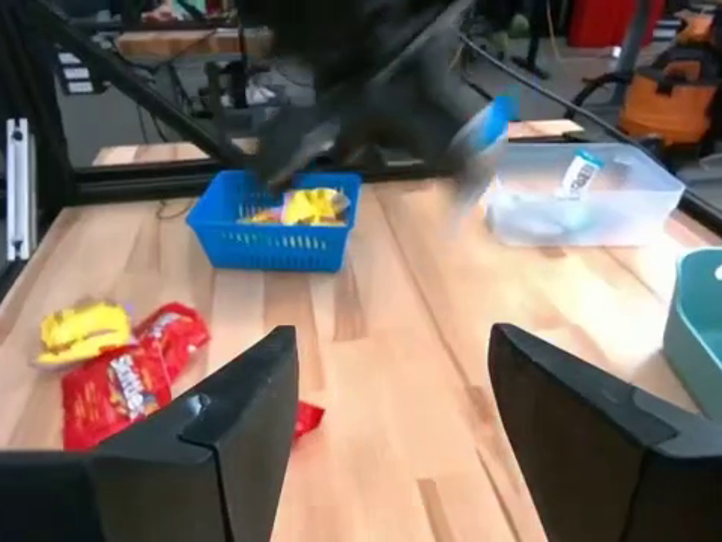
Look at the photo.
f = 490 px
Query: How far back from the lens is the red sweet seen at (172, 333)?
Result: About 380 millimeters.
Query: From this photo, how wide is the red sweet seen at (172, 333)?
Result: About 45 millimeters.
